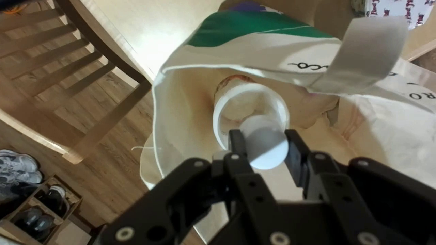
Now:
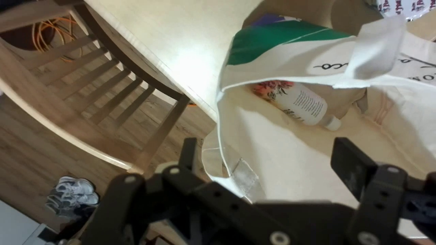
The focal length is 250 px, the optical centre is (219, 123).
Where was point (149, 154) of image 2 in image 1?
[93, 140]
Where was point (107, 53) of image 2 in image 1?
[63, 17]
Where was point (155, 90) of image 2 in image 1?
[115, 67]
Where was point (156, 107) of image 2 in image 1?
[120, 88]
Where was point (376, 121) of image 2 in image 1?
[344, 135]
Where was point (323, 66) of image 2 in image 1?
[299, 64]
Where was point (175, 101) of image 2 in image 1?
[136, 84]
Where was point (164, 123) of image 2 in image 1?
[118, 106]
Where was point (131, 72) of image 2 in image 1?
[89, 43]
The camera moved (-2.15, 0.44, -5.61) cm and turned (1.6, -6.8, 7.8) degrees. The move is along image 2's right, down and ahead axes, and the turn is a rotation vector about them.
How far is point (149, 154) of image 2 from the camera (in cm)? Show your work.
Same point in image 1: (93, 140)
Lens distortion: small
Without the rotation = (93, 140) rotated by (-1.6, 6.8, -7.8) degrees = (132, 160)
Disparity in x = 132 − 149 = -17 px
Pixels from centre = 132 − 219 = -87 px
Depth = (focal length × move right − pixels from centre × move ahead) / disparity = (250 × (-2.15) − (-87) × (-5.61)) / (-17) = (-537.5 − 488.07) / (-17) = -1025.57 / (-17) = 60.3 cm
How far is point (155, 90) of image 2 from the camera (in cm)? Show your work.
Same point in image 1: (115, 67)
Lens distortion: small
Without the rotation = (115, 67) rotated by (-1.6, 6.8, -7.8) degrees = (143, 88)
Disparity in x = 143 − 155 = -12 px
Pixels from centre = 143 − 219 = -76 px
Depth = (focal length × move right − pixels from centre × move ahead) / disparity = (250 × (-2.15) − (-76) × (-5.61)) / (-12) = (-537.5 − 426.36) / (-12) = -963.86 / (-12) = 80.3 cm
